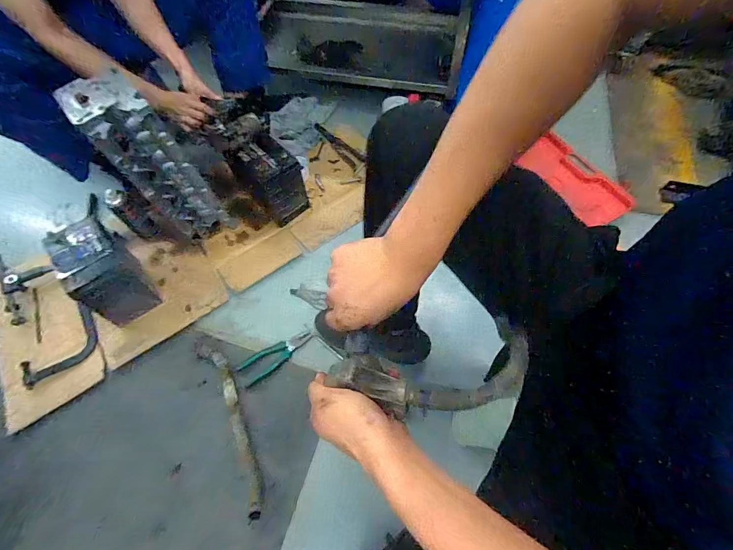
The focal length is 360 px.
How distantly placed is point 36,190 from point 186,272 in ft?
2.162

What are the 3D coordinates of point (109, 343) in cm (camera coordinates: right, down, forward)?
(-66.6, 17.6, 93.5)

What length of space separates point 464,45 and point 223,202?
83.7 centimetres

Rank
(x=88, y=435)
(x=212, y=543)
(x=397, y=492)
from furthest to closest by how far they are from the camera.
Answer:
(x=88, y=435)
(x=212, y=543)
(x=397, y=492)

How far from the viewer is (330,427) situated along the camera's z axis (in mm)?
346

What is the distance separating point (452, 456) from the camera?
1.495ft

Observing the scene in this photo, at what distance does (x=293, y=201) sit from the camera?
1.087 meters

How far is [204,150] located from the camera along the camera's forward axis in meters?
0.906

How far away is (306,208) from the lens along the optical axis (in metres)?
1.122

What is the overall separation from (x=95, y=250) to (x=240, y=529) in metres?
0.709

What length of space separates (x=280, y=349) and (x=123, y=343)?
413 mm

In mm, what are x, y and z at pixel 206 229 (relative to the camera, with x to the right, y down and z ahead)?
(-471, -134, 1060)

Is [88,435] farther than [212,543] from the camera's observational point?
Yes

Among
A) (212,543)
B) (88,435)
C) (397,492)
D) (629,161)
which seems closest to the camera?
(397,492)

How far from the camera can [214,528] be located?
771 millimetres

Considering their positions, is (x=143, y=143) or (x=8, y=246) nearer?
(x=143, y=143)

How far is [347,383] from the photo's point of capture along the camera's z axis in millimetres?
366

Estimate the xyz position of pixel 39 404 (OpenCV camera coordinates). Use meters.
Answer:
(-0.805, 0.318, 0.889)

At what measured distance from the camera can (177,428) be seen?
842mm

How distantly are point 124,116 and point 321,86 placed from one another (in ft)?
2.352

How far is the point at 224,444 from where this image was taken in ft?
2.713

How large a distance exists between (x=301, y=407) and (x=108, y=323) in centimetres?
55.8

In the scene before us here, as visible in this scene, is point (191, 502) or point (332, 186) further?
point (332, 186)
